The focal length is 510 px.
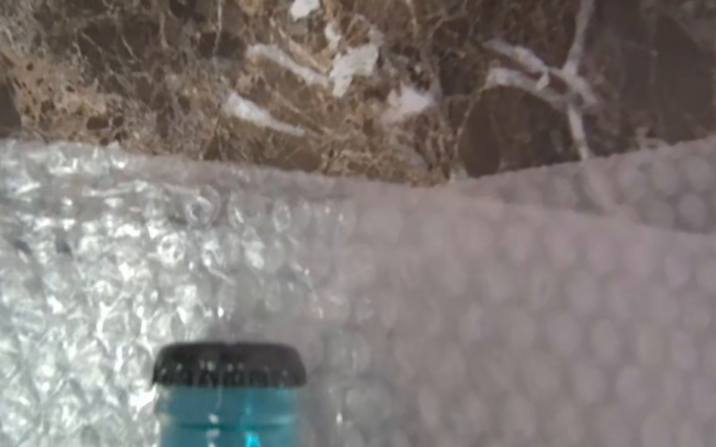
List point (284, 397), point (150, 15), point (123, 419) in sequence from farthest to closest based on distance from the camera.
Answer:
point (150, 15) → point (123, 419) → point (284, 397)

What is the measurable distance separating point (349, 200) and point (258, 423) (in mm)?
70

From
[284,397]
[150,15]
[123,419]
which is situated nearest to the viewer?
[284,397]

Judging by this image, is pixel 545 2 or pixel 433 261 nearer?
pixel 433 261

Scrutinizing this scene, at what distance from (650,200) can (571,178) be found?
2.2 cm

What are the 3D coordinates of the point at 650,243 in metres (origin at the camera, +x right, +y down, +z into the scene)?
(0.074, 0.006, 0.163)

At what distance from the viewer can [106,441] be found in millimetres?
106

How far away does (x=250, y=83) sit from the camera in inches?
5.50

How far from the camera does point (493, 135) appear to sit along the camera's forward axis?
157 millimetres

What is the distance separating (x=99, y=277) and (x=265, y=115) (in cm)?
6.0

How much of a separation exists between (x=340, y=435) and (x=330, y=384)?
0.011 metres

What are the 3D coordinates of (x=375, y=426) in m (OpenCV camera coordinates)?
(0.003, 0.046, 0.127)

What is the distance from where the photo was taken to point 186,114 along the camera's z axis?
13.2 centimetres

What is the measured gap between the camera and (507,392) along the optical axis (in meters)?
0.140

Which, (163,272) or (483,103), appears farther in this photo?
(483,103)

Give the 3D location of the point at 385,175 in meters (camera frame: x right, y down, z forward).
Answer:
(0.006, -0.012, 0.145)

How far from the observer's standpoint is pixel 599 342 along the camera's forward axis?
15.1 cm

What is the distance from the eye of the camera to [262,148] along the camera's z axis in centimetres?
13.6

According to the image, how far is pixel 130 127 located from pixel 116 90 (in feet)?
0.035

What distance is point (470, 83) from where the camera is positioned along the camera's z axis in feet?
0.523

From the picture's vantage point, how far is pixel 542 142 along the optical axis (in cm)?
16.1

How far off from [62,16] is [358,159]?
89 mm
